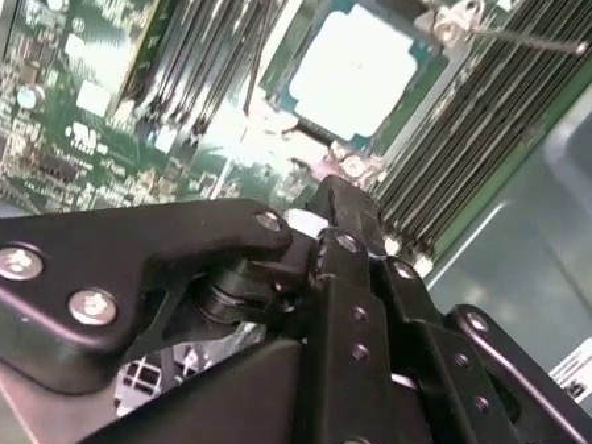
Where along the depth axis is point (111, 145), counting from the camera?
Looks like 25.2 centimeters.
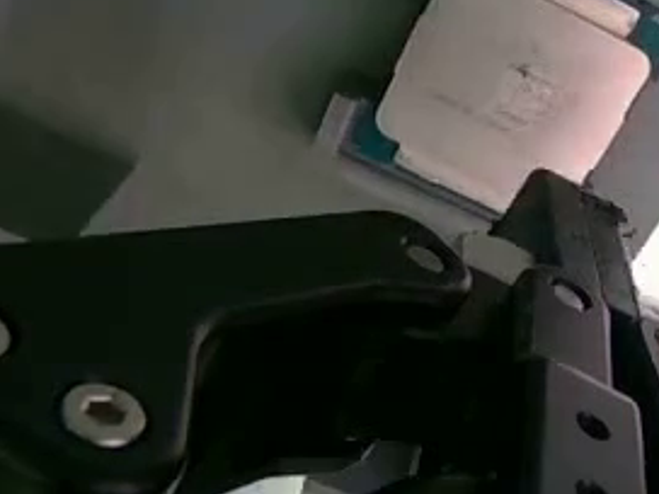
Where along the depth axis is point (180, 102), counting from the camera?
Looks like 21.1 centimeters.
